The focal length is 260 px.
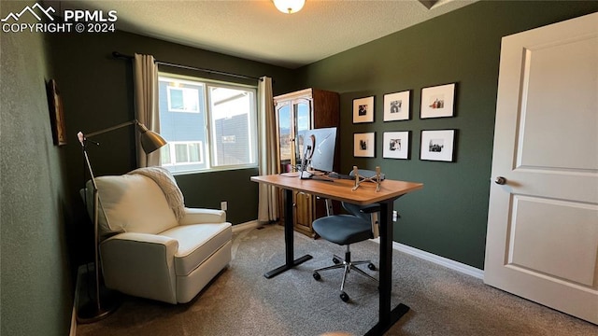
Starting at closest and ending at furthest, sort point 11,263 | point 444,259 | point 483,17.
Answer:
1. point 11,263
2. point 483,17
3. point 444,259

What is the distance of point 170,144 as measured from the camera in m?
3.02

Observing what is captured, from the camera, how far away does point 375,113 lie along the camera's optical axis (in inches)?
117

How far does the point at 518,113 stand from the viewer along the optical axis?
6.18ft

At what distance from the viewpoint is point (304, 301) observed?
6.45 feet

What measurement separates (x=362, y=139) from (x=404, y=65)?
3.01 ft

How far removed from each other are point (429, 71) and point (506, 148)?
3.32ft

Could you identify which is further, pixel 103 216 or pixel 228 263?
pixel 228 263

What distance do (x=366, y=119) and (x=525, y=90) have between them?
146cm

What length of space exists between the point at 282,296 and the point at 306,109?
2101 millimetres

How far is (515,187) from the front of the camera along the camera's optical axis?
6.31ft

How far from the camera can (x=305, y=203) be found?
3312mm

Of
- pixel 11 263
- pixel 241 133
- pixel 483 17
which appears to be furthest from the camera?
pixel 241 133

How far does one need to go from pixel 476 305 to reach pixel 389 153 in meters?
1.56

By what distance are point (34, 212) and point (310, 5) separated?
2.21m

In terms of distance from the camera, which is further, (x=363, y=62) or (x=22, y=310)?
(x=363, y=62)

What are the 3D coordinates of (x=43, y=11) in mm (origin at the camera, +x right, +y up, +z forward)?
(-1907, 1168, 1905)

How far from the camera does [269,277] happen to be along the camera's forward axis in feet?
7.51

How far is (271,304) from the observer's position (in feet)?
6.32

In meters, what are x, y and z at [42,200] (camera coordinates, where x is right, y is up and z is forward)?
(-1.25, -0.16, 1.24)

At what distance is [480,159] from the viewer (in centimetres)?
219

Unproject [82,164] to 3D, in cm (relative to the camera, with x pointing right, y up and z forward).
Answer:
(-205, 3, 242)

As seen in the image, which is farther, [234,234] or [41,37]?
[234,234]
